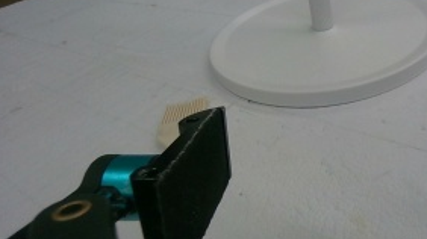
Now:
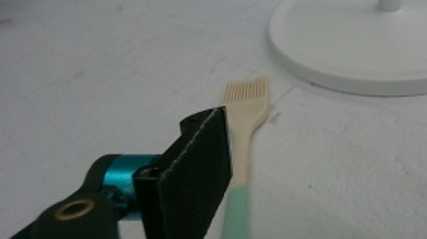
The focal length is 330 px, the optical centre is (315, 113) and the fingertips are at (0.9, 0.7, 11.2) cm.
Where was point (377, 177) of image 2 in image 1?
[303, 180]
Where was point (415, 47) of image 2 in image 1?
[343, 61]
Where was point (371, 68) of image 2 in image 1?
[302, 82]
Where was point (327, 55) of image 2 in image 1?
[263, 73]
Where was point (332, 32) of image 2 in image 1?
[268, 52]
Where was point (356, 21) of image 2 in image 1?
[292, 41]
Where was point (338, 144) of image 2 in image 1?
[269, 153]
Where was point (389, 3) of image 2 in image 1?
[321, 23]
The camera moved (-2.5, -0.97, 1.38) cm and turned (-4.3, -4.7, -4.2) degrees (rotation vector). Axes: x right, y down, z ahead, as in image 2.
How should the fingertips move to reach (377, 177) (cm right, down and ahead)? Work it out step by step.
Same point in image 1: (303, 180)
Lens distortion: small
With the camera's turn undone = (303, 180) rotated by (4.3, 4.7, 4.2) degrees = (326, 154)
Disparity in x = 326 − 377 = -51 px
Pixels from centre = 326 − 315 = 11 px
Depth = (focal length × move right − pixels from centre × move ahead) / disparity = (330 × (-2.5) − 11 × 1.38) / (-51) = (-825 − 15.18) / (-51) = -840.18 / (-51) = 16.5 cm
Right of the camera = (x − centre x) × depth / focal length = (377 − 315) × 16.5 / 330 = 3.1 cm
Down from the camera = (y − centre y) × depth / focal length = (177 − 113) × 16.5 / 330 = 3.2 cm
Offset = (right, down, depth) − fingertips = (3.1, 3.2, 16.5) − (0.9, 0.7, 11.2) = (2.2, 2.5, 5.3) cm
Between the fingers? no
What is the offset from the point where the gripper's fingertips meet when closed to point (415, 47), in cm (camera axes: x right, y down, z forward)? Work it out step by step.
Same point in image 1: (343, 61)
Lens distortion: small
With the camera's turn undone = (343, 61) rotated by (4.3, 4.7, 4.2) degrees = (376, 38)
Disparity in x = 376 − 415 = -39 px
Pixels from centre = 376 − 315 = 61 px
Depth = (focal length × move right − pixels from centre × move ahead) / disparity = (330 × (-2.5) − 61 × 1.38) / (-39) = (-825 − 84.18) / (-39) = -909.18 / (-39) = 23.3 cm
Right of the camera = (x − centre x) × depth / focal length = (415 − 315) × 23.3 / 330 = 7.1 cm
Down from the camera = (y − centre y) × depth / focal length = (47 − 113) × 23.3 / 330 = -4.7 cm
Offset = (right, down, depth) − fingertips = (7.1, -4.7, 23.3) − (0.9, 0.7, 11.2) = (6.2, -5.4, 12.1) cm
Between the fingers? no
